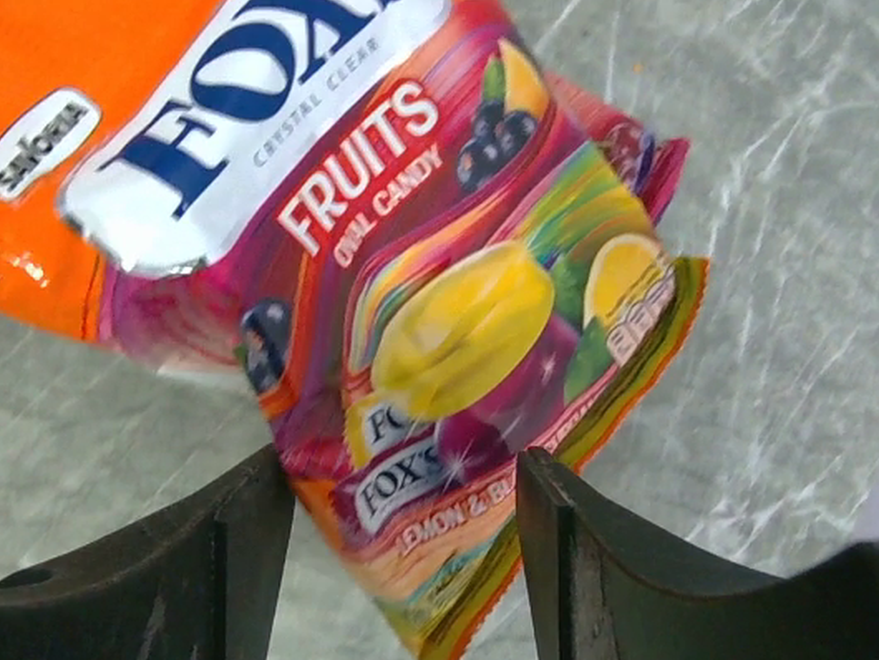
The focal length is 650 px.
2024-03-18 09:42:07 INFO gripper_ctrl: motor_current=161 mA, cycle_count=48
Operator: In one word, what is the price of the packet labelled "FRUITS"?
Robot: Unknown
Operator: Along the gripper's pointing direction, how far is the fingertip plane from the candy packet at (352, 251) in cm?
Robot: about 2.1 centimetres
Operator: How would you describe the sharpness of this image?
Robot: Somewhat soft and slightly blurred
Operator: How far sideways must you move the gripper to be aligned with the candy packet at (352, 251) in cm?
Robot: left by 1.3 centimetres
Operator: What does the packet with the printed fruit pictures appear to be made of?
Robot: Glossy, flexible plastic film
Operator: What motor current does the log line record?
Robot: 161 mA
